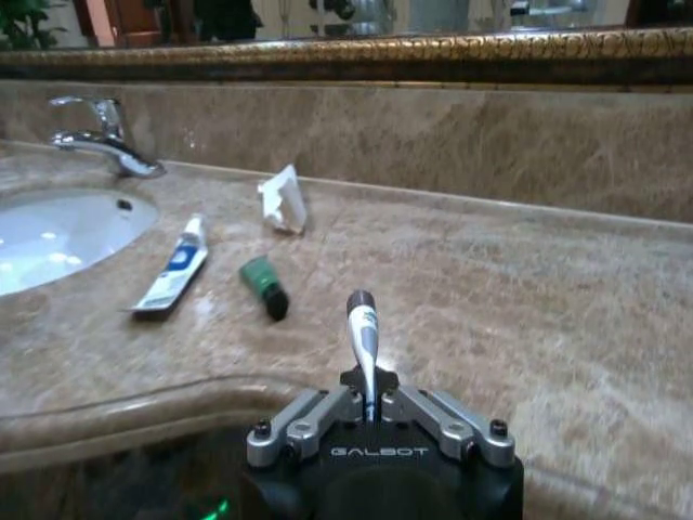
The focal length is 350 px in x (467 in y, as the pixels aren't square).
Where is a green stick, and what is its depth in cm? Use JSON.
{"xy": [263, 286], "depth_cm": 37.5}
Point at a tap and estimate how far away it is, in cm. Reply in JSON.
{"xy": [103, 134], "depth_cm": 67.7}
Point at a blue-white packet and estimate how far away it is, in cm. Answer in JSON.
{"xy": [174, 274], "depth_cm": 41.8}
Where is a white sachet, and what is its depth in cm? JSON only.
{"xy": [283, 199], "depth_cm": 46.4}
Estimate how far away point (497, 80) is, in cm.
49.6
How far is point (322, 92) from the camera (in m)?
0.599
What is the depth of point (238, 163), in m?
0.716
